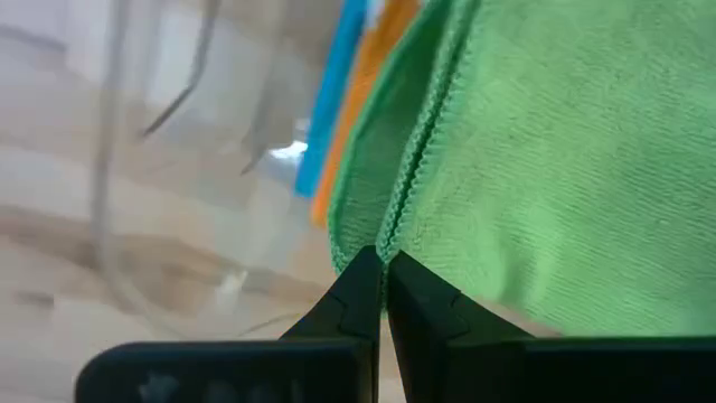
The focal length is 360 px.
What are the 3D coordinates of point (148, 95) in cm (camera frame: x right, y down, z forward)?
(-10.0, -5.1, 17.3)

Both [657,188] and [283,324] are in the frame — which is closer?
[657,188]

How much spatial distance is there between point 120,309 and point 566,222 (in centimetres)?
25.5

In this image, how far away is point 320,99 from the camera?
0.172 metres

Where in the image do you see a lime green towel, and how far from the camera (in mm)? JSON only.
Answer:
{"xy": [561, 157], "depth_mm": 165}

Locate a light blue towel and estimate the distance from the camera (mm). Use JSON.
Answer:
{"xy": [333, 91], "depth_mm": 167}

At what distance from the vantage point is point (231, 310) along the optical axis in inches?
8.75

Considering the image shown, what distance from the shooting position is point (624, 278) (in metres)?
0.180

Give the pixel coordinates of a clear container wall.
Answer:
(145, 146)

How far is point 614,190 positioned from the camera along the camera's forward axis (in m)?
0.169

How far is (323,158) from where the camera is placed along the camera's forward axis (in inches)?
6.93

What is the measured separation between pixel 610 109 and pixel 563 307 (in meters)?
0.099

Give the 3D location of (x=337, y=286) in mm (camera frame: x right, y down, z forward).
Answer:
(-4, 18, 77)

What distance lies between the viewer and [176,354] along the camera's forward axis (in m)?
0.033

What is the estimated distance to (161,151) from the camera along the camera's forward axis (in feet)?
0.604

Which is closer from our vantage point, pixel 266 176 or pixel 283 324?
pixel 266 176

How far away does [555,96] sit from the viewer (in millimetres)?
156

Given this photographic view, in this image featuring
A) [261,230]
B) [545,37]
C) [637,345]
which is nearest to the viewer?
[637,345]

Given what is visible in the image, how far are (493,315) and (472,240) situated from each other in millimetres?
106

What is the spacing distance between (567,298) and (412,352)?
14.3cm

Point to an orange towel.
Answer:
[375, 67]
